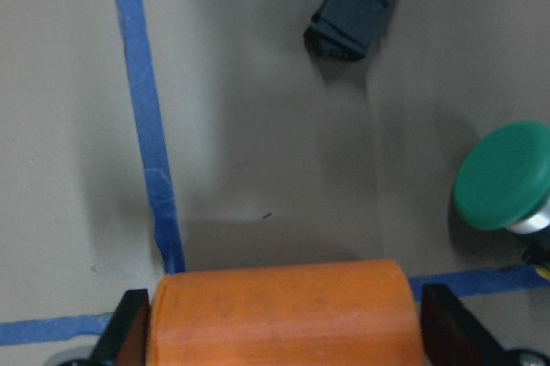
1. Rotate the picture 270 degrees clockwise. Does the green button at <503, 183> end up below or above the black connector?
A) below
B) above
B
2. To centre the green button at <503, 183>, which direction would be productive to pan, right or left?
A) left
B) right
B
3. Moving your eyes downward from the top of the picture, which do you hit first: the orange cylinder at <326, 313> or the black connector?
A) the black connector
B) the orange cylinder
A
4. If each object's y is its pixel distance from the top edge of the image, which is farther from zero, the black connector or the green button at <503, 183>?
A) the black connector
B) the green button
B
